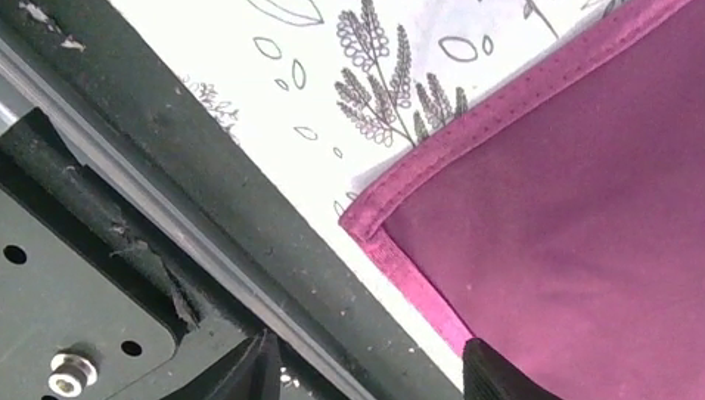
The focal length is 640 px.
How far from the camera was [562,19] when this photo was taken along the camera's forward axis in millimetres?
137

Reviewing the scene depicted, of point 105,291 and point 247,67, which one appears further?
point 105,291

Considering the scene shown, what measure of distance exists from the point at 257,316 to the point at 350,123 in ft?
0.237

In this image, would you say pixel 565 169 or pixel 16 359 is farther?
pixel 16 359

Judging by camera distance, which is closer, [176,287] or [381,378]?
[176,287]

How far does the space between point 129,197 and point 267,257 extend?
43mm

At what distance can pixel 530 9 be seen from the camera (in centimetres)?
13.7

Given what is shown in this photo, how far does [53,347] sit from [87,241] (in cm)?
4.3

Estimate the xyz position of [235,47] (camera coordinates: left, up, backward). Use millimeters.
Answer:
(26, 34, -147)

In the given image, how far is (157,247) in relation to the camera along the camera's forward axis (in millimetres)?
177

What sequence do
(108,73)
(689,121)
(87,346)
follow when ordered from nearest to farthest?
(689,121), (108,73), (87,346)

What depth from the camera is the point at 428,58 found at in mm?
144

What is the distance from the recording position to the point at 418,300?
174 mm

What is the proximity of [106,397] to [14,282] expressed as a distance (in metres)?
0.049

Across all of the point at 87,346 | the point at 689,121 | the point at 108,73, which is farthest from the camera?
the point at 87,346

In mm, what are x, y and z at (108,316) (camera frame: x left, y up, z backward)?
(72, -34, -186)

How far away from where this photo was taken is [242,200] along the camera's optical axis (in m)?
0.185

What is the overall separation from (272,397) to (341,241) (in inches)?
1.89

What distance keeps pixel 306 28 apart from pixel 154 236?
0.074 metres

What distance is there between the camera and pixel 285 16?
5.61 inches

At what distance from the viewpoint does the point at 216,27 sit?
0.475 feet

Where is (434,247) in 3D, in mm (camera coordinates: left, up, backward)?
(-22, -13, -167)

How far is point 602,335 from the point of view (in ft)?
0.582
